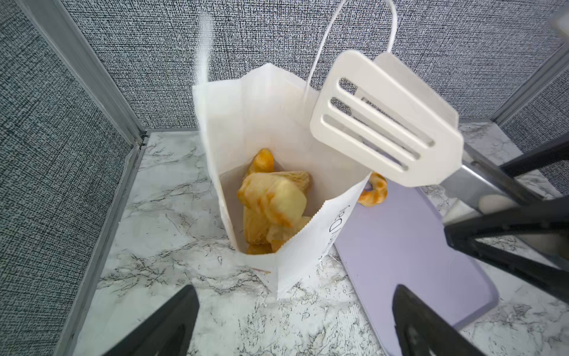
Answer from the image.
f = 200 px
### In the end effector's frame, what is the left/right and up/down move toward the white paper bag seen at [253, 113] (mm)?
It's 55 mm to the left and 40 mm up.

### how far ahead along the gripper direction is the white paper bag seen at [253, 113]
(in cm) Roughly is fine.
Still 25 cm.

